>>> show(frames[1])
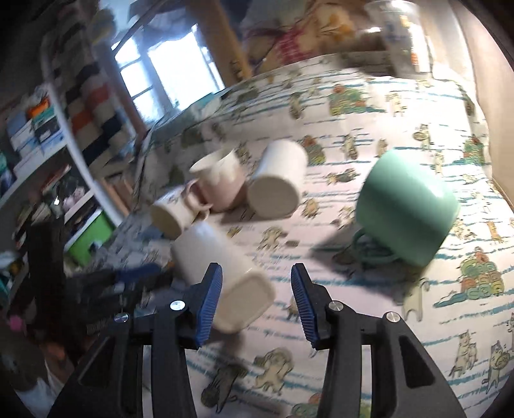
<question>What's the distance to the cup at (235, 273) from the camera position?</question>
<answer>Seen from the camera, the cup at (235, 273) lies at a depth of 14.3 centimeters.</answer>
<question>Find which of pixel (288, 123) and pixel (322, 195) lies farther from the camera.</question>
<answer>Of the pair pixel (288, 123) and pixel (322, 195), the one farther out is pixel (288, 123).</answer>
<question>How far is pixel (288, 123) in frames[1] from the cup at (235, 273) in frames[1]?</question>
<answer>Measured point to point, pixel (288, 123) in frames[1] and the cup at (235, 273) in frames[1] are 32.7 centimeters apart.</answer>
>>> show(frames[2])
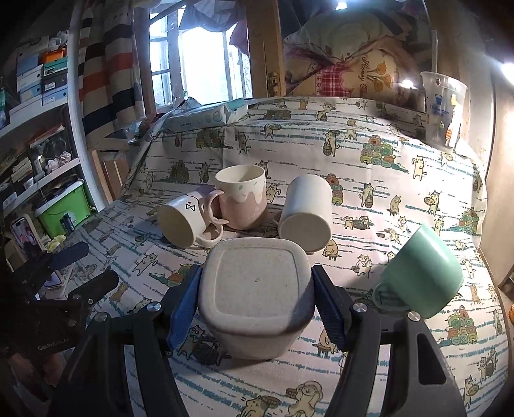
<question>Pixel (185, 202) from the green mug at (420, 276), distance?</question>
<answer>The distance separating pixel (185, 202) and the green mug at (420, 276) is roughly 32.3 centimeters.</answer>
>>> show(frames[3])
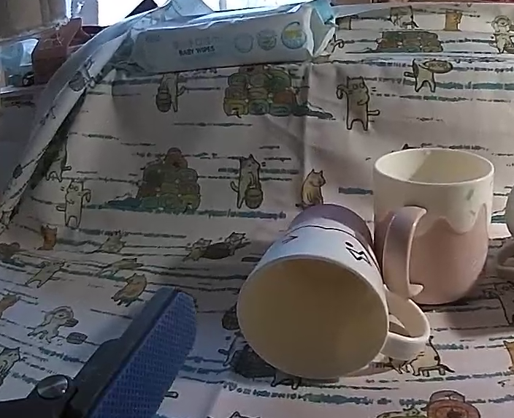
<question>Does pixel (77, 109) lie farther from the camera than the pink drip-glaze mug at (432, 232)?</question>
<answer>Yep</answer>
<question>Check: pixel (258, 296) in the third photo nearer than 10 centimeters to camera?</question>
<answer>Nope</answer>
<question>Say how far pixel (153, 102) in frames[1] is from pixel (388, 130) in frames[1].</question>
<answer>Pixel (153, 102) in frames[1] and pixel (388, 130) in frames[1] sit about 152.2 centimeters from each other.</answer>
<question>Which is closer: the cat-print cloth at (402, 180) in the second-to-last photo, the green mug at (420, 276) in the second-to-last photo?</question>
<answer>Comparing the cat-print cloth at (402, 180) in the second-to-last photo and the green mug at (420, 276) in the second-to-last photo, the smaller distance from the camera belongs to the green mug.</answer>
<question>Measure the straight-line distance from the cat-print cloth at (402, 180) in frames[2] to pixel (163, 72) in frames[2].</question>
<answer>The distance separating the cat-print cloth at (402, 180) in frames[2] and pixel (163, 72) in frames[2] is roughly 151.3 centimeters.</answer>
